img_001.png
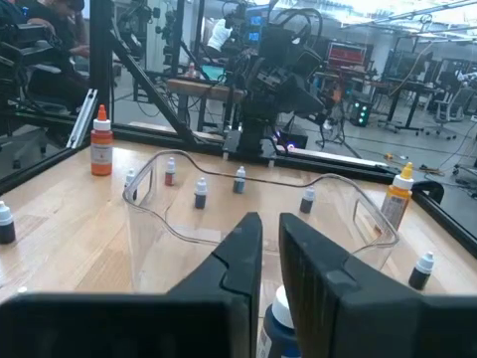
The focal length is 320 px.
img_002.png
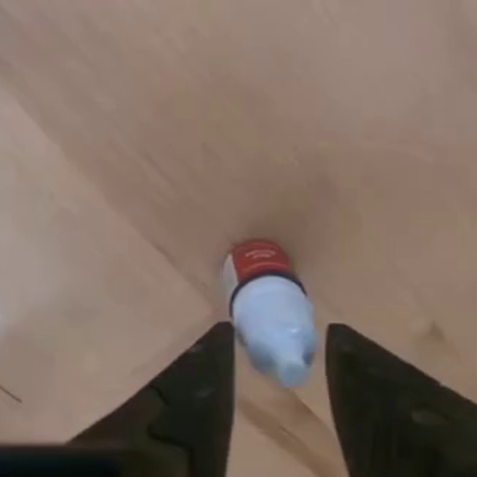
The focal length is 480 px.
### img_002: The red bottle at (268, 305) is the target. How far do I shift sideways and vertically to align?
left: 0.6 cm and up: 1.1 cm

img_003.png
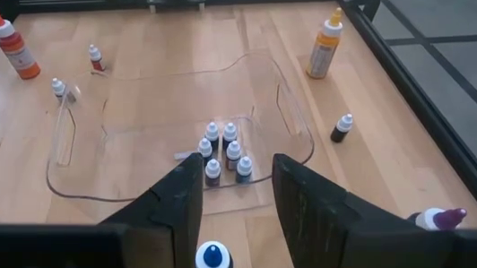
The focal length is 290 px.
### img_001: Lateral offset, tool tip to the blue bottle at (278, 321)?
right: 1.8 cm

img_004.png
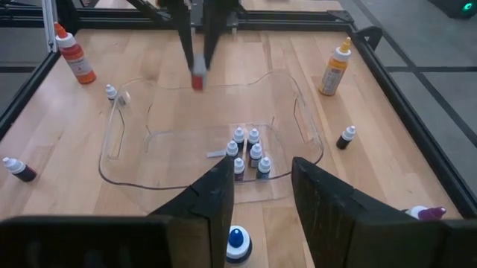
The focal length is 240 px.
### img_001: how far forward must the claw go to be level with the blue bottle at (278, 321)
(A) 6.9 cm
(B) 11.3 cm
A

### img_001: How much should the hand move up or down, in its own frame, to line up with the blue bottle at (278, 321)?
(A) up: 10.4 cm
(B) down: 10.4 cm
B

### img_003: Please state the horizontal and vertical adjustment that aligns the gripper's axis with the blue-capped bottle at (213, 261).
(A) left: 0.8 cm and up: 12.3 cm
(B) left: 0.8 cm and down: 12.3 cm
B

